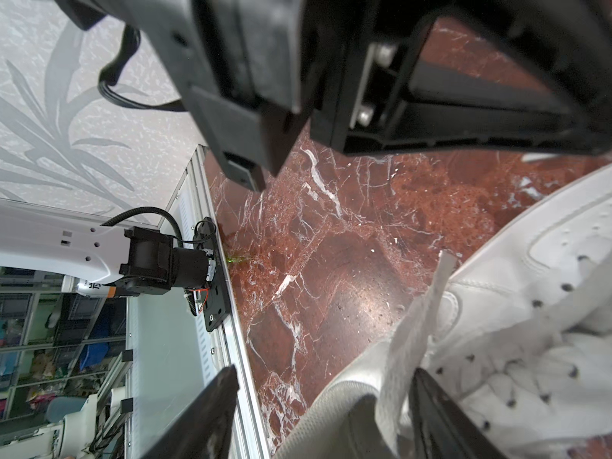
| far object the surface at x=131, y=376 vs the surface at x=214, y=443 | The surface at x=131, y=376 |
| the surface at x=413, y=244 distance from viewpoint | 22.3 centimeters |
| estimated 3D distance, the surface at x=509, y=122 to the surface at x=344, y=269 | 21.2 centimeters |
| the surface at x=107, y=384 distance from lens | 81.2 centimeters |
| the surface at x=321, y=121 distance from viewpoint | 8.4 centimeters |
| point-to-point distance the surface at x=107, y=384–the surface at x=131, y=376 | 16.4 centimeters |
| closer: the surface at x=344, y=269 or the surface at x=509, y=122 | The surface at x=509, y=122 |
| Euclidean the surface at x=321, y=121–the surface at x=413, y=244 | 17.1 centimeters |
